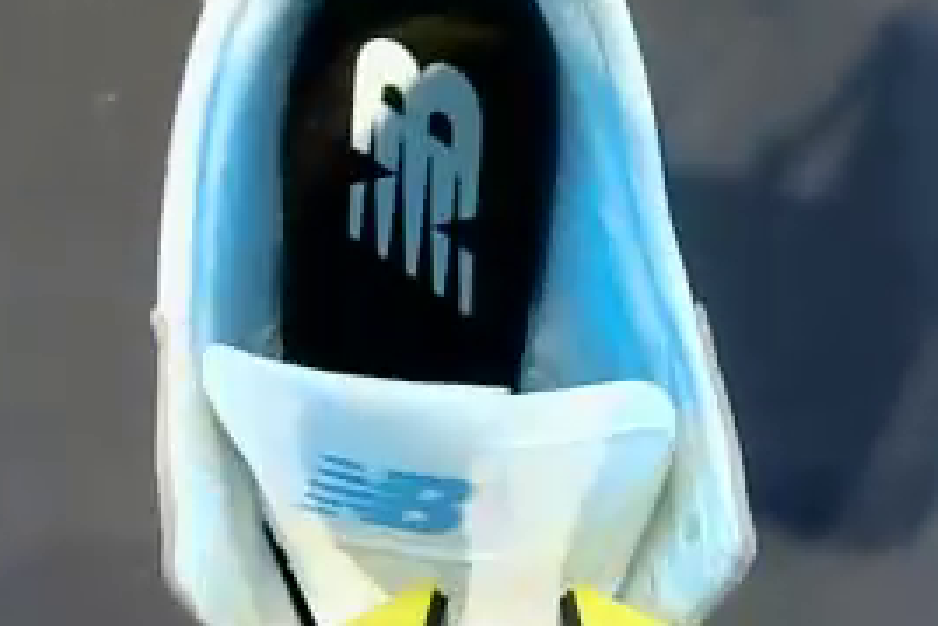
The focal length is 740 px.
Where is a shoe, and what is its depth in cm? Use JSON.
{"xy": [470, 218], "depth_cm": 15.8}
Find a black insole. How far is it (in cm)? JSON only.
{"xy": [425, 89], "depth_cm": 15.1}
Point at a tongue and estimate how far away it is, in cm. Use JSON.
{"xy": [502, 498], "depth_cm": 10.7}
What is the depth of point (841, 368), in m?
0.219
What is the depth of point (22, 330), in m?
0.194
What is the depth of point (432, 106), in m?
0.153
